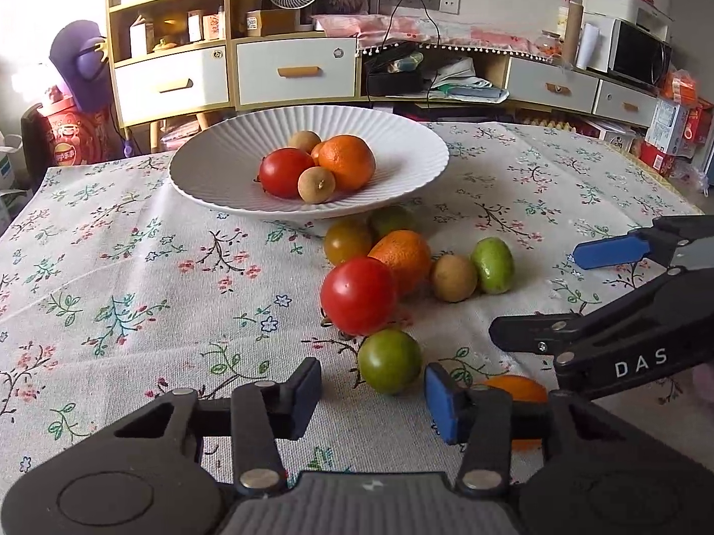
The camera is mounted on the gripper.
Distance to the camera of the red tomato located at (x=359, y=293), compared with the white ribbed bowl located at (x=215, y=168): closer.
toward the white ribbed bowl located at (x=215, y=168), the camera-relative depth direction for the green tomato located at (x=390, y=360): farther
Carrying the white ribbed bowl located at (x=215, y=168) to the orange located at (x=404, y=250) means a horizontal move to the right in the frame.
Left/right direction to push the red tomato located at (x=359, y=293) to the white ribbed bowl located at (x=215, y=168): left.
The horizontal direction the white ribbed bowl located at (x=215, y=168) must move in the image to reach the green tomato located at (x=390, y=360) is right.
